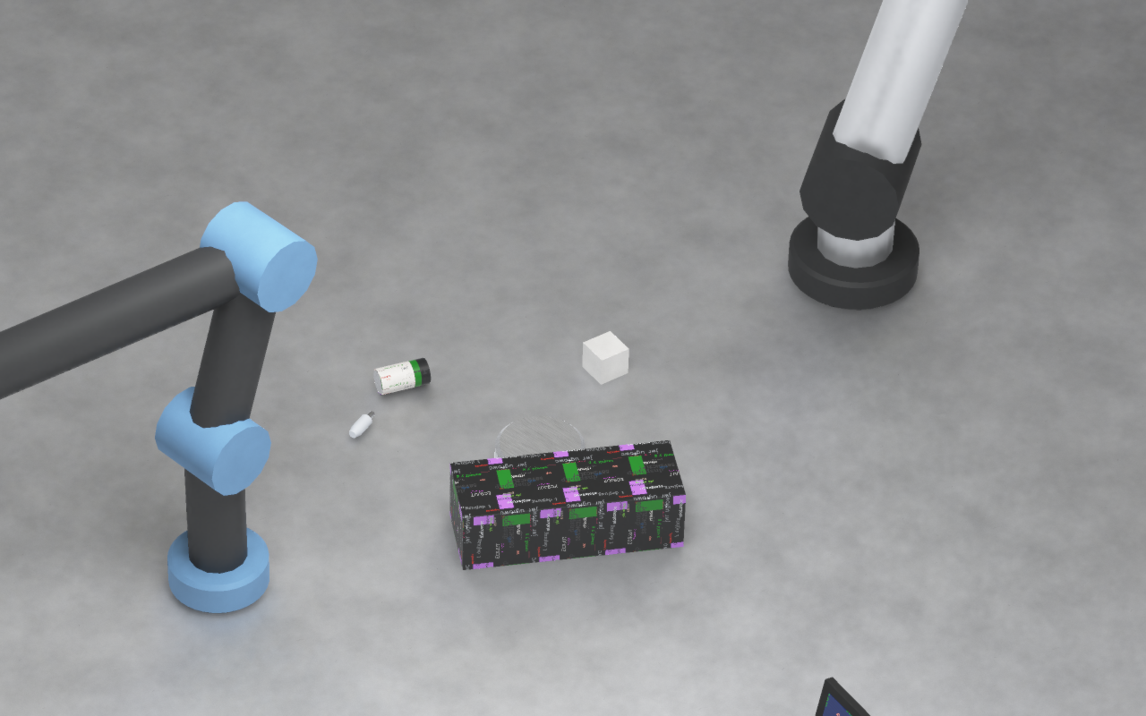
<question>Compute the depth of the surface at (395,627) in camera coordinates.
[A] 2.5 m [B] 3.9 m</question>
<answer>B</answer>
<question>Where along the depth axis is the battery at (402,376), counting from the camera?
[A] 4.1 m [B] 2.0 m [C] 8.2 m</question>
<answer>A</answer>
<question>Let me know the depth of the plug at (361,424).
[A] 4.0 m [B] 0.7 m [C] 1.2 m [D] 2.2 m</question>
<answer>A</answer>
<question>Along the viewing direction, how far away is the box at (567,505)?
[A] 1.9 m [B] 3.9 m</question>
<answer>B</answer>
<question>Estimate the distance between the camera and the block at (605,357).
[A] 2.4 m [B] 4.1 m [C] 1.4 m</question>
<answer>B</answer>
<question>What's the distance from my viewpoint to the surface at (429,383)?
[A] 4.1 m [B] 6.1 m</question>
<answer>A</answer>
<question>Could you tell me how far apart the battery at (402,376) and the box at (567,505) really are?
[A] 0.3 m [B] 0.5 m</question>
<answer>A</answer>
<question>Estimate depth: the surface at (218,198).
[A] 4.3 m [B] 2.8 m</question>
<answer>A</answer>
